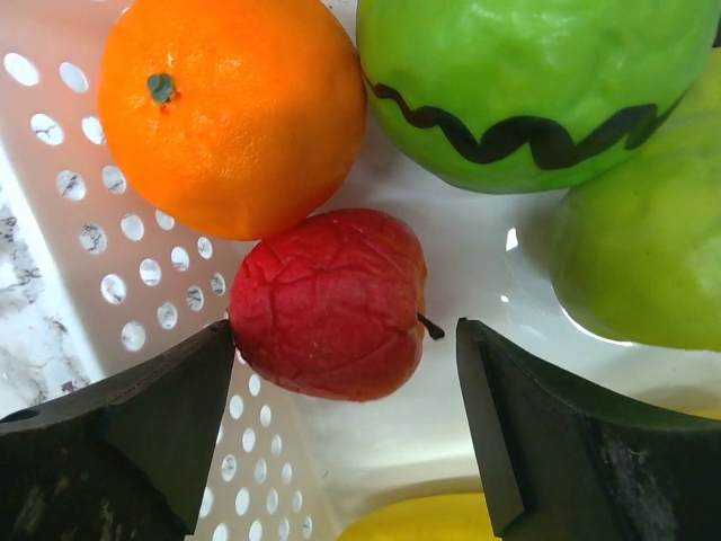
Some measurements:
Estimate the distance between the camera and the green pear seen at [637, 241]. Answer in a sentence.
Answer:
The green pear seen at [637, 241] is at a depth of 10.5 cm.
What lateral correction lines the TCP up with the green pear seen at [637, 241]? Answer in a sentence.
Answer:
The side offset from the fingertips to the green pear seen at [637, 241] works out to 7.2 cm to the right.
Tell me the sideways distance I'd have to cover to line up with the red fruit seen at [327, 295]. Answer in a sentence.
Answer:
In the left-right direction, the red fruit seen at [327, 295] is displaced from the claw by 0.5 cm to the left.
